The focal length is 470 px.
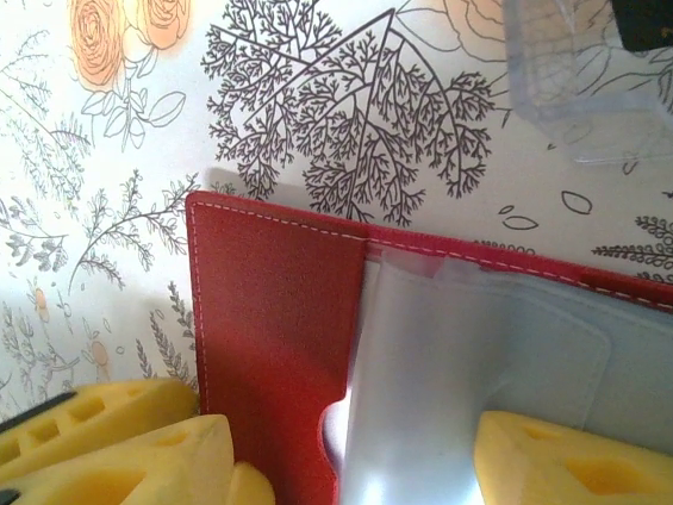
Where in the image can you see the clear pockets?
[491, 353]

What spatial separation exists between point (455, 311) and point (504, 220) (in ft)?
0.064

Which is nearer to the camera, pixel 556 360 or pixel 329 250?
pixel 556 360

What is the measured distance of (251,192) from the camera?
127mm

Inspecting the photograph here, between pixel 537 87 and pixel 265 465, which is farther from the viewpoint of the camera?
pixel 265 465

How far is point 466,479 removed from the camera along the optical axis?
97mm

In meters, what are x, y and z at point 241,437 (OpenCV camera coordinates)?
(-0.029, 0.056, 0.140)

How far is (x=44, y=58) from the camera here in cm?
18.8

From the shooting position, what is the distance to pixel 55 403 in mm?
153

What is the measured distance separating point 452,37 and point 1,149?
0.772ft

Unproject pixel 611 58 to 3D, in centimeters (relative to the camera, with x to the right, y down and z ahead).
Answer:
(4.4, -3.1, 7.2)

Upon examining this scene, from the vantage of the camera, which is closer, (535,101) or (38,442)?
(535,101)

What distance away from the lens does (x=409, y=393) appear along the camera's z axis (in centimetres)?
9.8

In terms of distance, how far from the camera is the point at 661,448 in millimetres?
74

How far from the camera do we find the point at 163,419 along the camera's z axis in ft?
0.503

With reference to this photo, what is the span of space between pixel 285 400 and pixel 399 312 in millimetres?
48

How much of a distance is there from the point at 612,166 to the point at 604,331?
0.028m

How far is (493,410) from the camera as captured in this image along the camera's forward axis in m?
0.090
